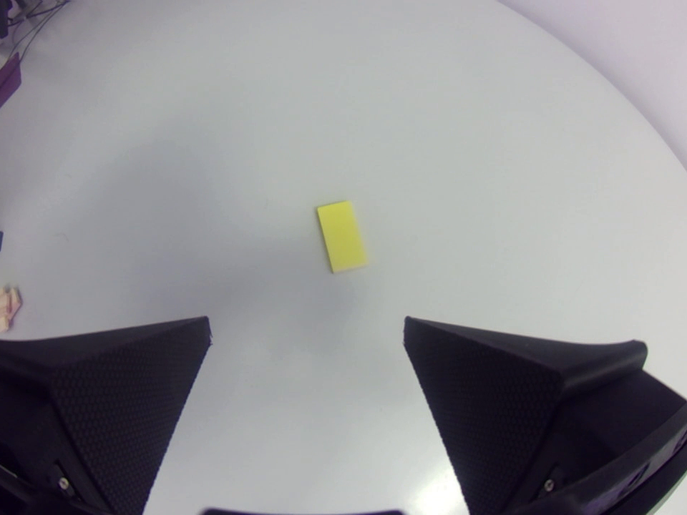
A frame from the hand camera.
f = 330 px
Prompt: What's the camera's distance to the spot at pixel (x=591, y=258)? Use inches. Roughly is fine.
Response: 8

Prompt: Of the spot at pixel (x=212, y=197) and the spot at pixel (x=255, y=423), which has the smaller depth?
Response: spot at pixel (x=255, y=423)

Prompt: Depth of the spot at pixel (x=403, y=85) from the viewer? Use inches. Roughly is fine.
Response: 9

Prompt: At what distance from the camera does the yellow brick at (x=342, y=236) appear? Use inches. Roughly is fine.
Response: 8

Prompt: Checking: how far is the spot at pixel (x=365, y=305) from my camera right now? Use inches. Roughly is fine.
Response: 7

